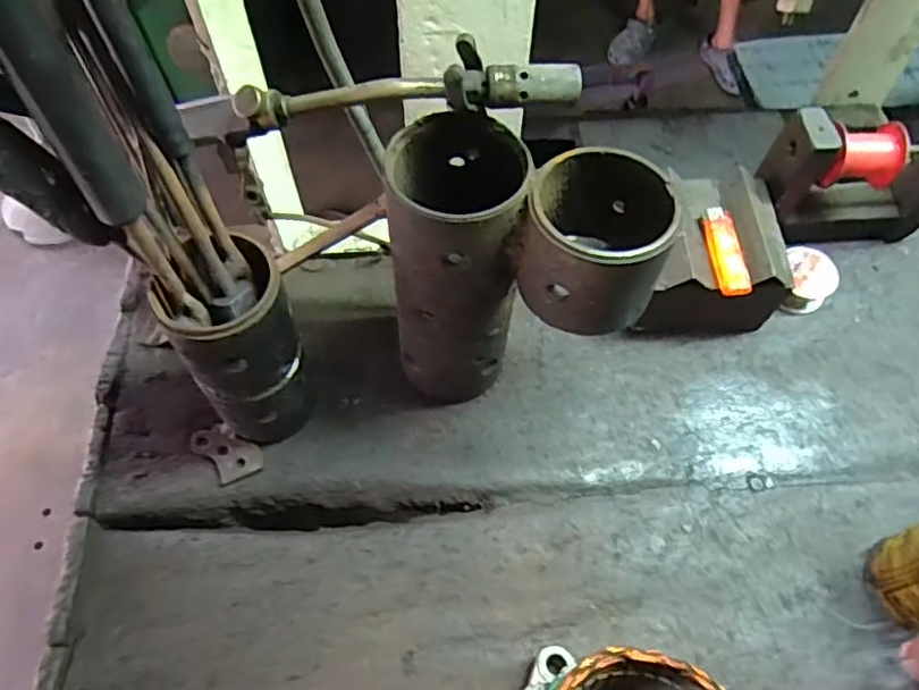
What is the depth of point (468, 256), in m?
0.450
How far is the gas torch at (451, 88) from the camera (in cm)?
41.3
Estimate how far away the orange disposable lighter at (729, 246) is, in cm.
55.0
